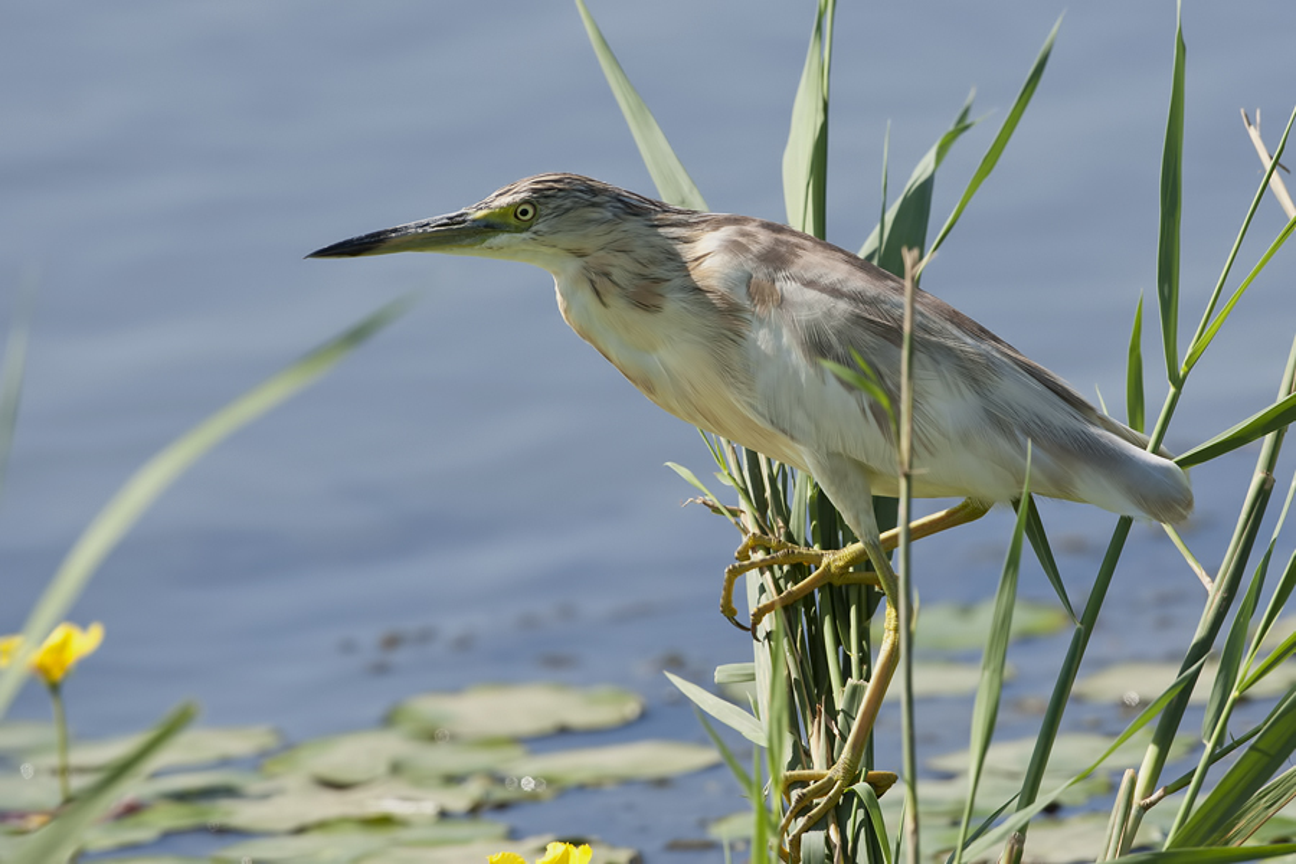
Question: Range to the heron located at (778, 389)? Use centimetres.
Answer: 79.0

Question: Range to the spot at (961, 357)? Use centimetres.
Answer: 80.0

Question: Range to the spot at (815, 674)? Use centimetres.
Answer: 77.4

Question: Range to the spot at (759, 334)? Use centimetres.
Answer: 80.2

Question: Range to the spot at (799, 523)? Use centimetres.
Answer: 80.3

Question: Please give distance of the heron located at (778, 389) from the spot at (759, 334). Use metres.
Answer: 0.024

